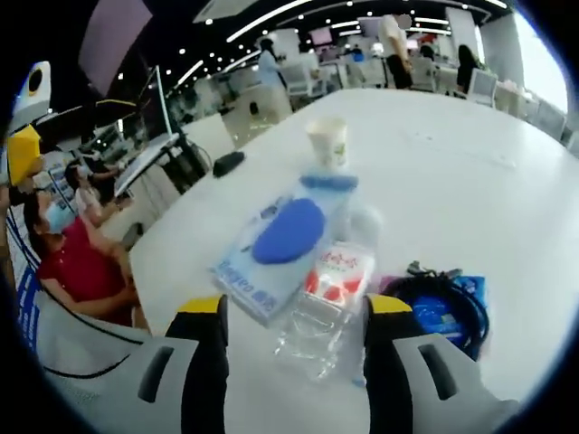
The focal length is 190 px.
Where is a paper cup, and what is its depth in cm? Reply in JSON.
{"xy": [327, 131], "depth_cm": 29.5}
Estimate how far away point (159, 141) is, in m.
0.494
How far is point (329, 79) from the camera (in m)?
2.658
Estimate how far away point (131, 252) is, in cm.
35.4
